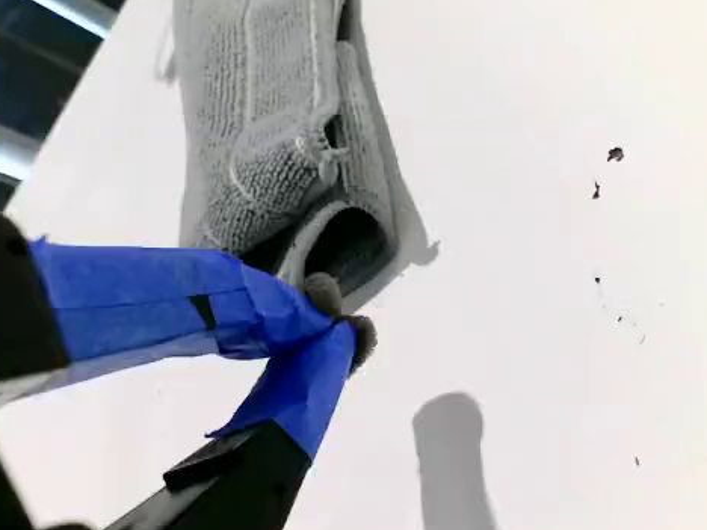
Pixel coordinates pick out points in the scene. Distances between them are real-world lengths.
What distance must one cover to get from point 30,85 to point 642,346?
89.18 inches

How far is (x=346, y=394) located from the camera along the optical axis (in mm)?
182

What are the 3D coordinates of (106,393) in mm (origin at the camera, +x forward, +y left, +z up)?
(314, 110, -57)

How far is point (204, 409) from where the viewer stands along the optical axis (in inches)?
9.41

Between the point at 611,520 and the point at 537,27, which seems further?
the point at 537,27

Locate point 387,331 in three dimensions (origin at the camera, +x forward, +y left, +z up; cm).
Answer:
(17.6, -0.9, -1.7)

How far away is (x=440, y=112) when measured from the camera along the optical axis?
18.7cm

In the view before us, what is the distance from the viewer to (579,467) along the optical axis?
0.399ft

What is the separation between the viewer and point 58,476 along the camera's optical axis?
326mm

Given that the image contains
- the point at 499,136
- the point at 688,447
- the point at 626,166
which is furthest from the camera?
the point at 499,136

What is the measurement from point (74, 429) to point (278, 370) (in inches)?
9.72

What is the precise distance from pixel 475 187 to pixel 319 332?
0.06 metres

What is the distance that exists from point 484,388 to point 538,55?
0.08 metres

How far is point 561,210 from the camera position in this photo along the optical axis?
0.14 m

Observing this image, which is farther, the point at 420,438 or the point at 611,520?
the point at 420,438

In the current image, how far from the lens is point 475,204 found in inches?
6.46

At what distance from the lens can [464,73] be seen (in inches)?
7.22

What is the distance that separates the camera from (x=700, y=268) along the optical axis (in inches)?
4.51

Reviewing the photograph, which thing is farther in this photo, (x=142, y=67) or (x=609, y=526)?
(x=142, y=67)

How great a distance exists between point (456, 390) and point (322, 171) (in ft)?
0.22

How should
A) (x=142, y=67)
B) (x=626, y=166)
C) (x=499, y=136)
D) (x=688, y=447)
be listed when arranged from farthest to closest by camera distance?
(x=142, y=67)
(x=499, y=136)
(x=626, y=166)
(x=688, y=447)

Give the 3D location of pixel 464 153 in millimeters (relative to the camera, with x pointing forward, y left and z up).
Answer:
(173, -28, 29)

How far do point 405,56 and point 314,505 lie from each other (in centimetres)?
13.3
